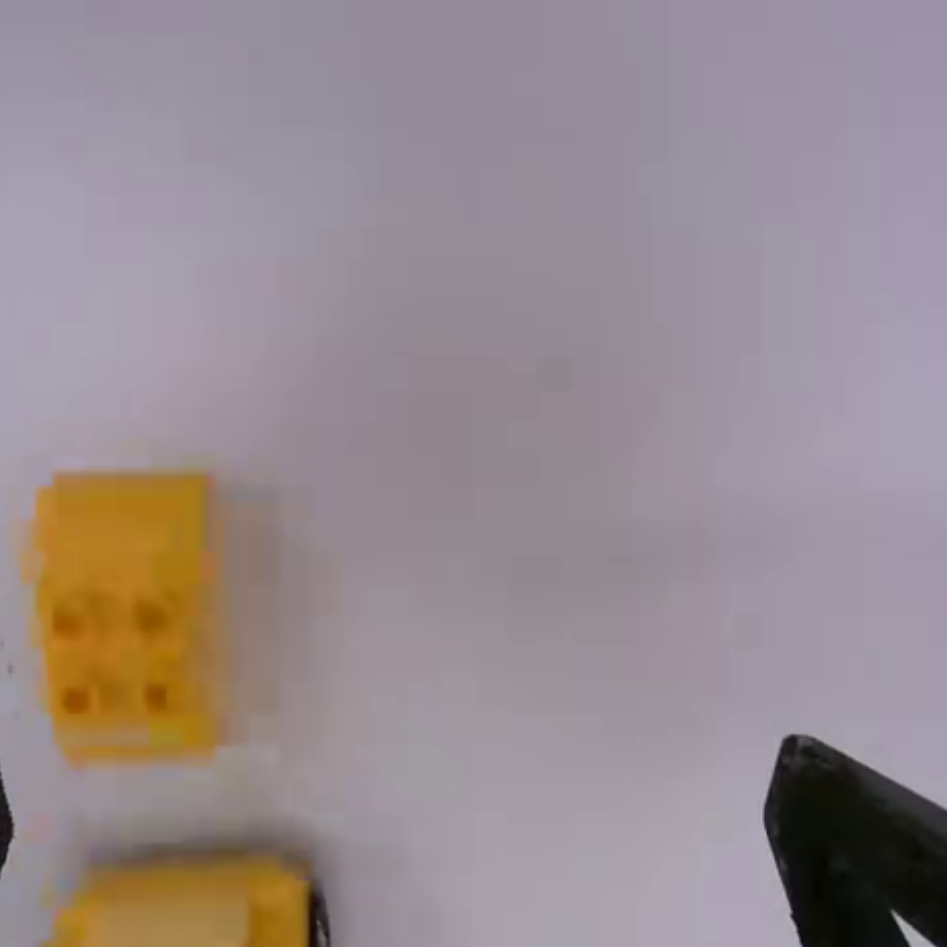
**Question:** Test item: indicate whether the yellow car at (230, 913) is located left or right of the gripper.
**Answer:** Left.

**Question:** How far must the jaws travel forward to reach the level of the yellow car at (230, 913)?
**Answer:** 3.5 centimeters.

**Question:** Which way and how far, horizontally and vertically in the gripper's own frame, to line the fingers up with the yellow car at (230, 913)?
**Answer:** Left by 3.1 centimeters / down by 7.1 centimeters.

